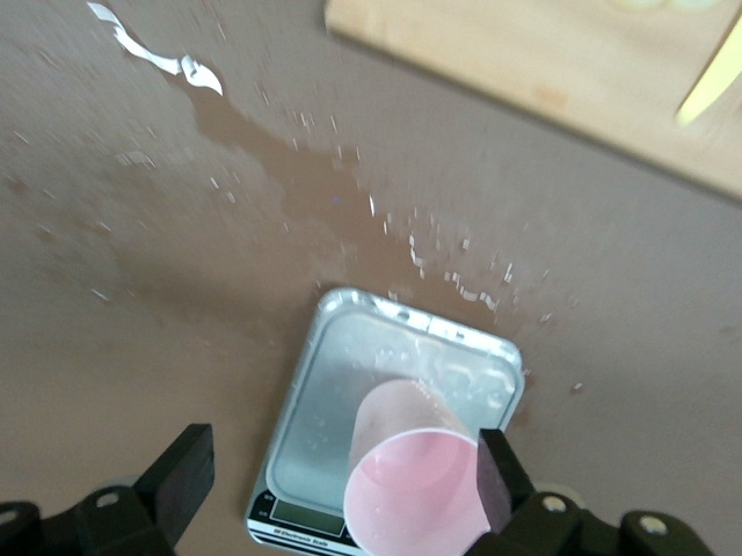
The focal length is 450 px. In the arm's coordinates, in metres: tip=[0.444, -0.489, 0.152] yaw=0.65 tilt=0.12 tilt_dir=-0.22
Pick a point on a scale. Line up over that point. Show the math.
Scale: pixel (369, 341)
Spot straight below the gripper: (344, 349)
Gap right in the image ≈ 0.016 m
Gap up in the image ≈ 0.004 m
Image right, in the arm's axes = (cos(yaw), sin(yaw)) = (cos(0.65), sin(0.65)) = (0.796, 0.605)
Image up, in the arm's axes = (-sin(yaw), cos(yaw)) = (-0.605, 0.796)
Move = gap right × image right + gap up × image up = 0.016 × (0.796, 0.605) + 0.004 × (-0.605, 0.796) = (0.010, 0.013) m
New position = tip + move = (0.444, -0.489) + (0.010, 0.013) = (0.454, -0.476) m
Distance to move = √(0.010² + 0.013²) = 0.016 m
Already lined up (within 0.02 m)? 0.016 < 0.02, so yes
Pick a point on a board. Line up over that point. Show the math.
Board: pixel (606, 70)
Spot straight below the gripper: (344, 349)
Gap right in the image ≈ 0.174 m
Gap up in the image ≈ 0.172 m
Image right, in the arm's axes = (cos(yaw), sin(yaw)) = (cos(0.65), sin(0.65)) = (0.796, 0.605)
Image up, in the arm's axes = (-sin(yaw), cos(yaw)) = (-0.605, 0.796)
Move = gap right × image right + gap up × image up = 0.174 × (0.796, 0.605) + 0.172 × (-0.605, 0.796) = (0.034, 0.242) m
New position = tip + move = (0.444, -0.489) + (0.034, 0.242) = (0.478, -0.247) m
Distance to move = √(0.034² + 0.242²) = 0.244 m
Already lined up (within 0.02 m)? 0.244 ≥ 0.02, so no
